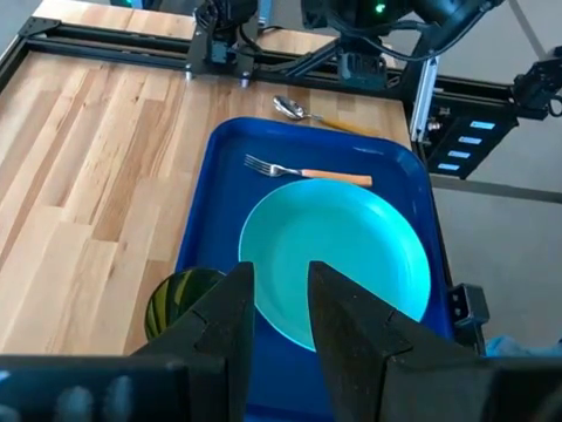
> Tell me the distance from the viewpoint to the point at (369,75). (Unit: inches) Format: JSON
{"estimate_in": 18.1}
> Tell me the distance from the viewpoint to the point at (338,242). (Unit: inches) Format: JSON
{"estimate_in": 22.0}
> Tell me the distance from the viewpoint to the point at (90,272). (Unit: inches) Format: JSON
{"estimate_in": 18.7}
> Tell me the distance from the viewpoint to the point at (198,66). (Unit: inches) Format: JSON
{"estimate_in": 27.7}
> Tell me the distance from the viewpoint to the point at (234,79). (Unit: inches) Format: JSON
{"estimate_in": 28.9}
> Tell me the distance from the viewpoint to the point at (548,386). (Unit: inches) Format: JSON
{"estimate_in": 1.5}
